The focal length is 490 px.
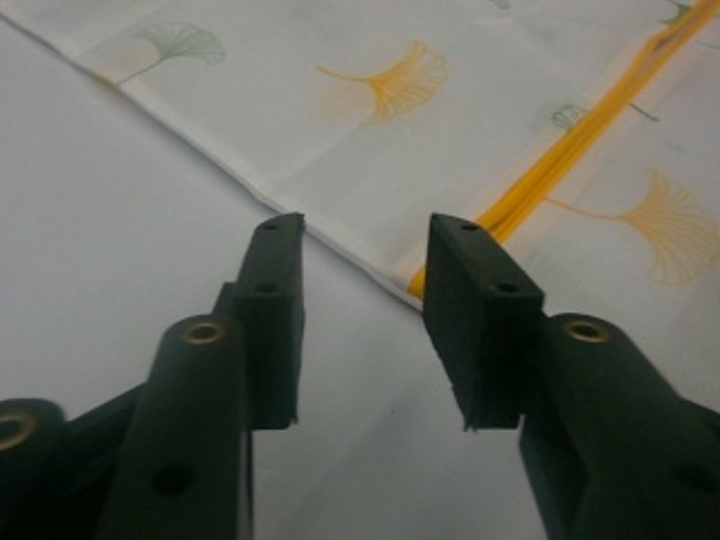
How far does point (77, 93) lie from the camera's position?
24.6 centimetres

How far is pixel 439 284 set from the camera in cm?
10.6

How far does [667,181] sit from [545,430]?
17.0cm

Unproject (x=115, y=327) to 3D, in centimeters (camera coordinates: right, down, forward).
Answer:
(-8.0, 1.9, 15.4)

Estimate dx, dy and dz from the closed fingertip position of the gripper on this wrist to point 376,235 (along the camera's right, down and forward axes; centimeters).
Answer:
(0.7, -0.8, 6.7)

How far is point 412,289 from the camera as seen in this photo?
0.158 meters

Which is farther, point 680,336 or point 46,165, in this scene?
point 46,165

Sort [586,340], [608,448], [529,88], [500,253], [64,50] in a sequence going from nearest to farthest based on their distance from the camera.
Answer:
[608,448]
[586,340]
[500,253]
[529,88]
[64,50]

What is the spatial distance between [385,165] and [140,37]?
17.7cm

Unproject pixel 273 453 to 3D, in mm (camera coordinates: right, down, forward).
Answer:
(-23, 49, 130)

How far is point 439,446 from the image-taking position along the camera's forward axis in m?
0.133

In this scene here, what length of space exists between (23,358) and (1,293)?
0.032 metres

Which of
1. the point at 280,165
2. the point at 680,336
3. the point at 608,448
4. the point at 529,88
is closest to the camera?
the point at 608,448

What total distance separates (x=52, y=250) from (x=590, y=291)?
7.58 inches

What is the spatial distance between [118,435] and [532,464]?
6.3 cm

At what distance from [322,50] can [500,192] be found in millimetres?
126

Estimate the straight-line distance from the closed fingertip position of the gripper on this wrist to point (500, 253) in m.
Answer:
0.031

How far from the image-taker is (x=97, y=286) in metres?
0.165

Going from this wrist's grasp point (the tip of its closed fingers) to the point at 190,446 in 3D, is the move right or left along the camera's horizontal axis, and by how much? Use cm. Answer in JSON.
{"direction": "left", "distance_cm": 1.7}

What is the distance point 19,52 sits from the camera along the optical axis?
0.273 metres

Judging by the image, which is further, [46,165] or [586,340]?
[46,165]

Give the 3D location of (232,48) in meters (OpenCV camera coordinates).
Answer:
(-0.068, -0.119, 0.257)

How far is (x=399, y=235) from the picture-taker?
174mm

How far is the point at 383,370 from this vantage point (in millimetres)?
147

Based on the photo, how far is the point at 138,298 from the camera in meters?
0.162

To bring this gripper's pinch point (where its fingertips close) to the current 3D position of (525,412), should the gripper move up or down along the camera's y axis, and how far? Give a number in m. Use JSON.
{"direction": "down", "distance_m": 0.029}

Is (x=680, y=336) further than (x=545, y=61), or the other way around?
(x=545, y=61)
